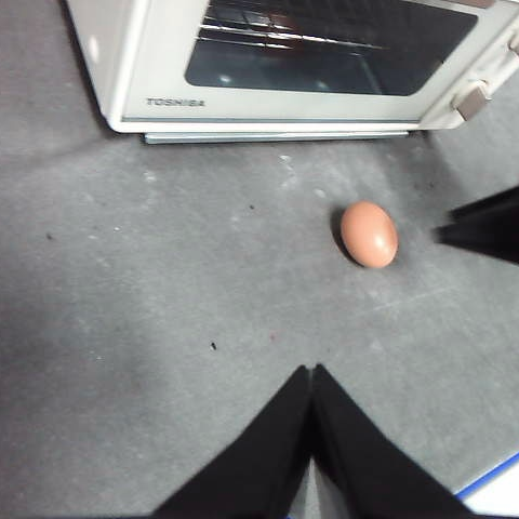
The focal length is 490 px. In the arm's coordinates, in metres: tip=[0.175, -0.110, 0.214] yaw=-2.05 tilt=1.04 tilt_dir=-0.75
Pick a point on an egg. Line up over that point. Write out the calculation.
Egg: pixel (367, 227)
Going straight down, the gripper lands at: (165, 508)
Gap right in the picture ≈ 0.124 m
Gap up in the picture ≈ 0.214 m
Picture right, in the arm's axes = (cos(yaw), sin(yaw)) = (cos(-2.05), sin(-2.05)) = (-0.461, -0.887)
Picture up, in the arm's axes = (-sin(yaw), cos(yaw)) = (0.887, -0.461)
Move = gap right × picture right + gap up × picture up = 0.124 × (-0.461, -0.887) + 0.214 × (0.887, -0.461) = (0.133, -0.209) m
Target = tip + move = (0.175, -0.110) + (0.133, -0.209) = (0.308, -0.319) m
Distance to move = √(0.133² + (-0.209)²) = 0.248 m
Already lined up (within 0.02 m)? 0.248 ≥ 0.02, so no
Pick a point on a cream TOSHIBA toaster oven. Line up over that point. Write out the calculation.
Cream TOSHIBA toaster oven: pixel (187, 70)
Going straight down, the gripper lands at: (165, 508)
Gap right in the picture ≈ -0.045 m (as if seen from straight overhead; perspective puts the point's pixel right of the landing spot)
Gap up in the picture ≈ 0.236 m
Picture right, in the arm's axes = (cos(yaw), sin(yaw)) = (cos(-2.05), sin(-2.05)) = (-0.461, -0.887)
Picture up, in the arm's axes = (-sin(yaw), cos(yaw)) = (0.887, -0.461)
Move = gap right × picture right + gap up × picture up = -0.045 × (-0.461, -0.887) + 0.236 × (0.887, -0.461) = (0.230, -0.069) m
Target = tip + move = (0.175, -0.110) + (0.230, -0.069) = (0.405, -0.179) m
Distance to move = √(0.230² + (-0.069)²) = 0.240 m
Already lined up (within 0.02 m)? 0.240 ≥ 0.02, so no
